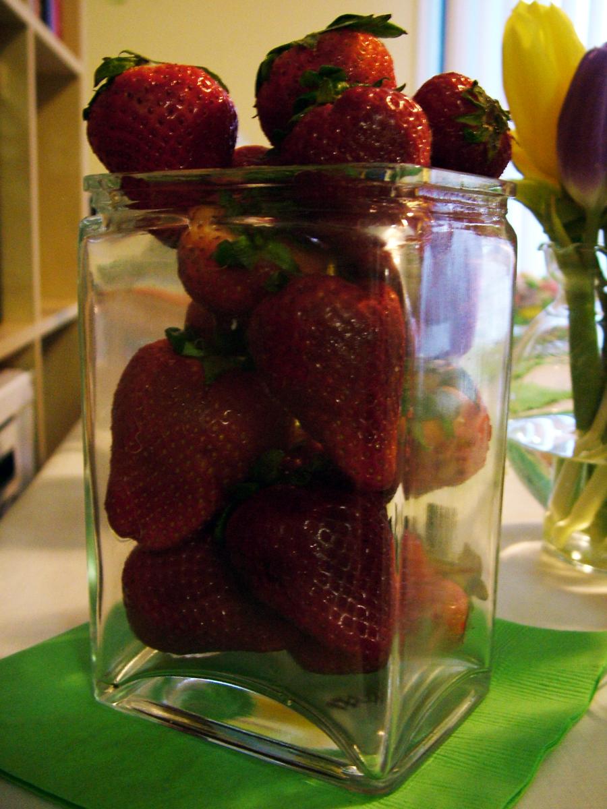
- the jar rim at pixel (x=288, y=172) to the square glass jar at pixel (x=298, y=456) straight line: 73 mm
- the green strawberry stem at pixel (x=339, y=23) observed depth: 344 mm
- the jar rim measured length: 107 mm
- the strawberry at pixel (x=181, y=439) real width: 40 mm
